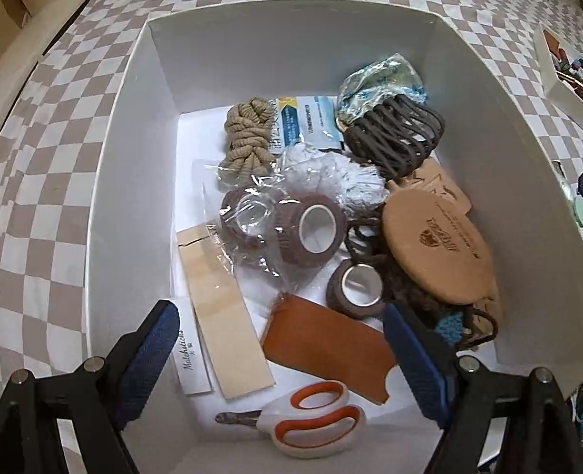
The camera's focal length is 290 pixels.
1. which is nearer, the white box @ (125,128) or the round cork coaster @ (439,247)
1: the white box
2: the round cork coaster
1
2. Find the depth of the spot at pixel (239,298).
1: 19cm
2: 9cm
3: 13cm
1
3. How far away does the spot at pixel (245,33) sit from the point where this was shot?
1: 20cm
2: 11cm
1
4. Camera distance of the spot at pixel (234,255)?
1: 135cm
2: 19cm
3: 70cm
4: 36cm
2
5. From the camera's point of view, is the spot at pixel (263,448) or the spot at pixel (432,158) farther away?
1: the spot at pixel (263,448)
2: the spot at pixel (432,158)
2
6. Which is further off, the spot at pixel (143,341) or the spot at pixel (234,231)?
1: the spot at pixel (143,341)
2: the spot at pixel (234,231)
2
